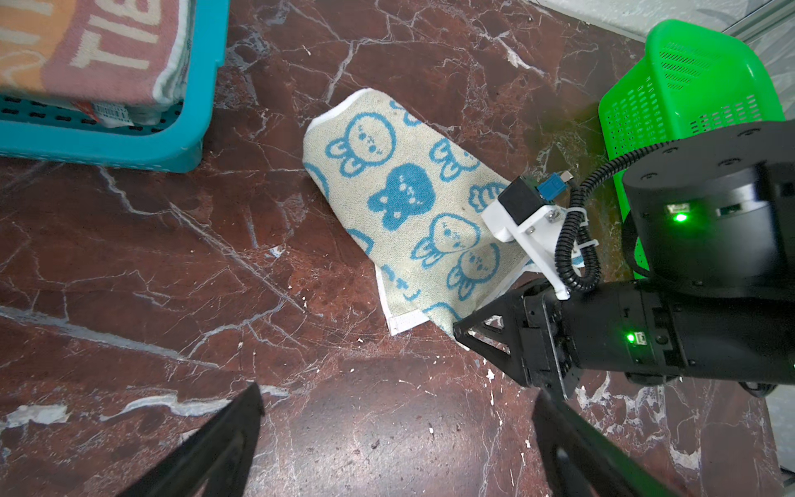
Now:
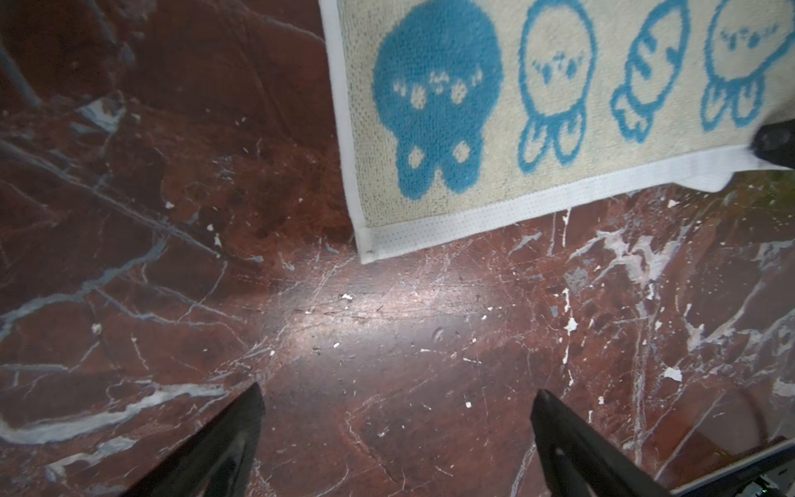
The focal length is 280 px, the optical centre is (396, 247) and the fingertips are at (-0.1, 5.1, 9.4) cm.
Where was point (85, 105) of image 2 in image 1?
[272, 248]
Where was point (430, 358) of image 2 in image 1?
[404, 387]
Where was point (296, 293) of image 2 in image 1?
[335, 335]
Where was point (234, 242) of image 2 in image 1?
[312, 305]
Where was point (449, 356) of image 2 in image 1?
[416, 388]
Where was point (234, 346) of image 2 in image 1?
[300, 363]
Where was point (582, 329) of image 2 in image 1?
[498, 379]
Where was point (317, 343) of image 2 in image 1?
[342, 367]
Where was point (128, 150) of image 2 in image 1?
[281, 264]
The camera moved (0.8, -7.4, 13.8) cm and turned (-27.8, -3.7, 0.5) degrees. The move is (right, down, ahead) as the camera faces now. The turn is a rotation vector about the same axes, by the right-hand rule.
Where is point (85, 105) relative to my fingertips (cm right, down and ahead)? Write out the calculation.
Match in image 1: (272, 248)
Lens distortion: small
Corrected for the turn = (272, 248) rotated by (27.8, 3.7, -0.5) degrees = (279, 104)
Disparity in x = 279 - 85 = 194 px
Pixels from centre = 279 - 396 = -117 px
Depth = (focal length * move right - pixels from centre * move ahead) / disparity = (280 * 0.8 - (-117) * 13.8) / 194 = (224 - (-1614.6)) / 194 = 1838.6 / 194 = 9.5 cm
Right of the camera ≈ -10.6 cm
Down from the camera ≈ -4.5 cm
Offset = (right, down, depth) - fingertips = (-10.6, -4.5, 9.5) - (-0.1, 5.1, 9.4) = (-10.5, -9.6, 0.1) cm
Between the fingers? no
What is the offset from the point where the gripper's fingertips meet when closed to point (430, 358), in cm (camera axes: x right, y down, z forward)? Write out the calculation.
Match in image 1: (404, 387)
Lens distortion: small
Corrected for the turn = (404, 387) rotated by (27.8, 3.7, -0.5) degrees = (421, 241)
Disparity in y = 241 - 358 = -117 px
Pixels from centre = 241 - 247 = -6 px
Depth = (focal length * move down - pixels from centre * move ahead) / disparity = (280 * (-7.4) - (-6) * 13.8) / (-117) = (-2072 - (-82.8)) / (-117) = -1989.2 / (-117) = 17.0 cm
Right of the camera ≈ 2.1 cm
Down from the camera ≈ 6.3 cm
Offset = (right, down, depth) - fingertips = (2.1, 6.3, 17.0) - (-0.1, 5.1, 9.4) = (2.2, 1.2, 7.6) cm
Between the fingers? no
